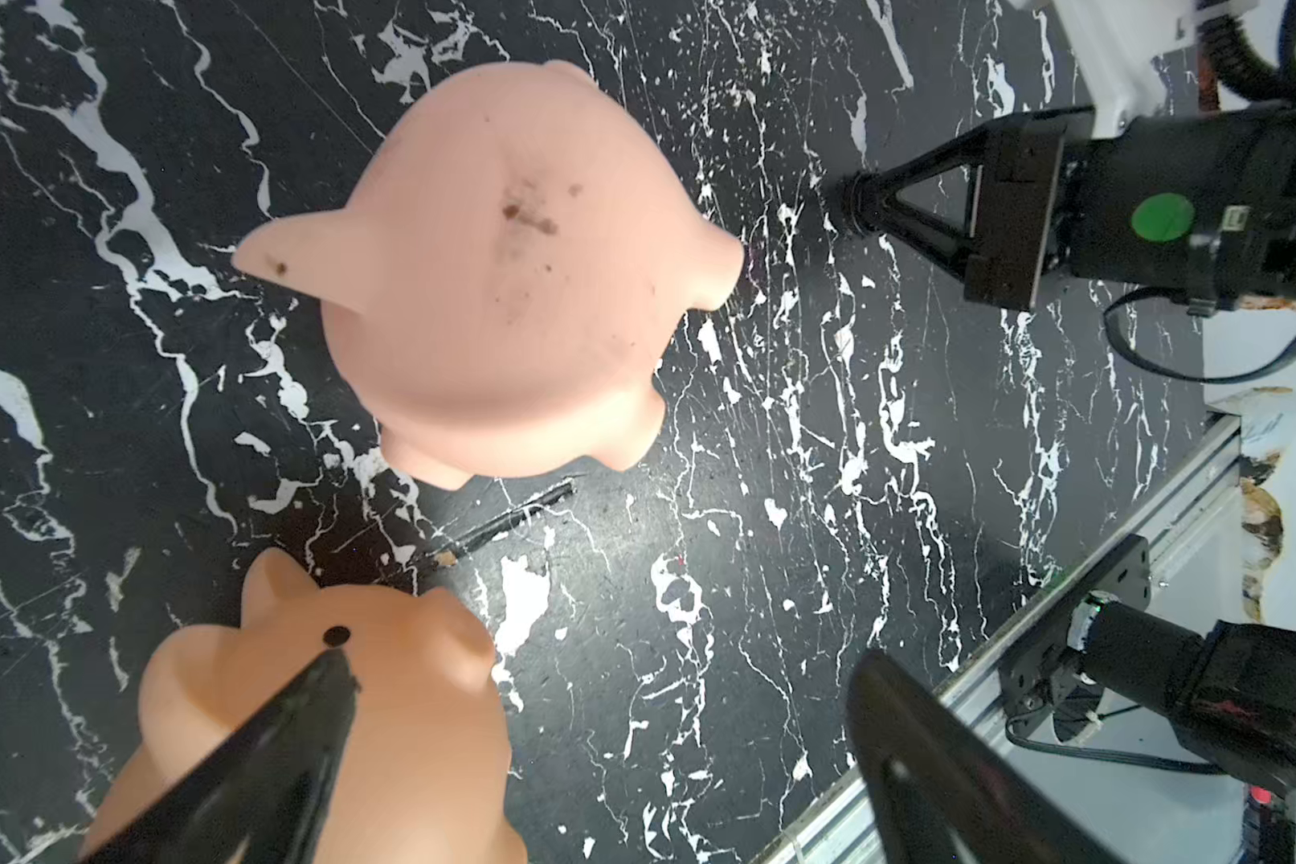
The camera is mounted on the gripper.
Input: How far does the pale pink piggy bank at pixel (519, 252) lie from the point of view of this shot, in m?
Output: 0.126 metres.
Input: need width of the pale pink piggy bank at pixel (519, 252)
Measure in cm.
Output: 9.5 centimetres.
